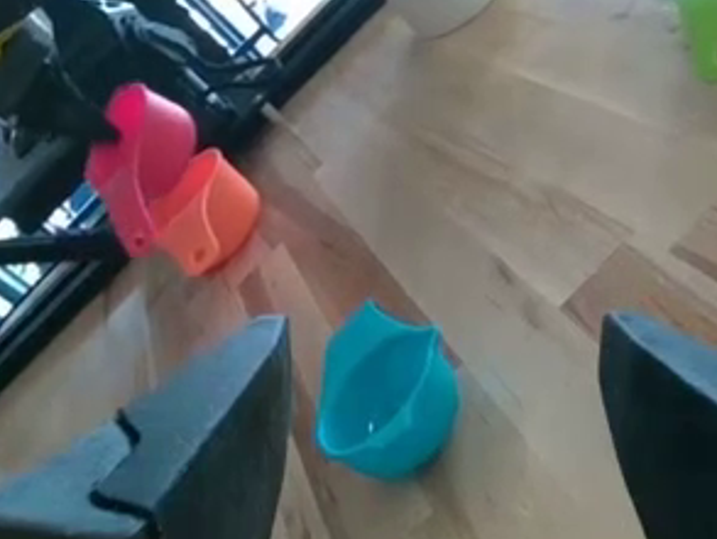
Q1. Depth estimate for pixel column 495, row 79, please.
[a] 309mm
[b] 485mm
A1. [b]

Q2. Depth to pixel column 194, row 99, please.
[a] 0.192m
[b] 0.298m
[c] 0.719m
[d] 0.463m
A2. [c]

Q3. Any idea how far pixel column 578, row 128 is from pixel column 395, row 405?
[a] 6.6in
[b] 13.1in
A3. [a]

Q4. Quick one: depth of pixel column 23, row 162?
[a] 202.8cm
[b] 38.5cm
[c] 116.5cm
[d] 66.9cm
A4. [c]

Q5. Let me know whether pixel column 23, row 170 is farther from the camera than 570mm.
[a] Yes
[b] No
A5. [a]

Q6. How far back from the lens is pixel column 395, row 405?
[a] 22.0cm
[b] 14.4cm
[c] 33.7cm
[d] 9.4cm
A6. [c]

